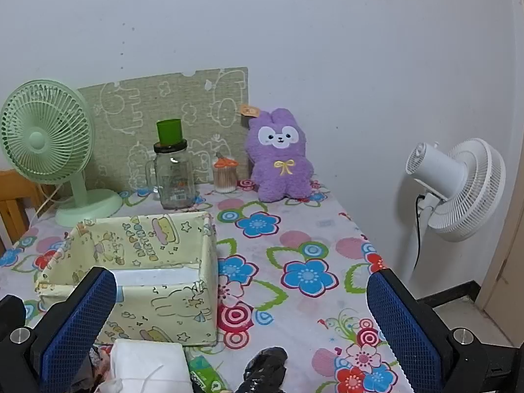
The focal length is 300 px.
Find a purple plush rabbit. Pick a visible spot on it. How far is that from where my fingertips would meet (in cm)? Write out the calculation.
Where the fingertips would meet: pixel (243, 268), depth ≈ 12.9 cm
Purple plush rabbit: pixel (283, 155), depth ≈ 63.6 cm
Forward = object depth − fingertip depth = 63.6 − 12.9 = 50.7 cm
Right of the fingertips ≈ 8.8 cm
Down from the fingertips ≈ -9.8 cm
Straight-line distance = √(forward² + right² + down²) = √(50.7² + 8.8² + (-9.8)²) = 52.4 cm
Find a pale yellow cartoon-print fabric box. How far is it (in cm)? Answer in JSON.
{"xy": [165, 310], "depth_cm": 27.4}
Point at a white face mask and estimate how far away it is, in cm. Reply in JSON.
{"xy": [148, 378], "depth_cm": 20.8}
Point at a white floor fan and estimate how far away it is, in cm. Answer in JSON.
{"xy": [460, 187], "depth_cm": 61.7}
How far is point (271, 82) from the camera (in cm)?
69.8
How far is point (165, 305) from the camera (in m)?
0.271
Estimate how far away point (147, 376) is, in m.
0.210
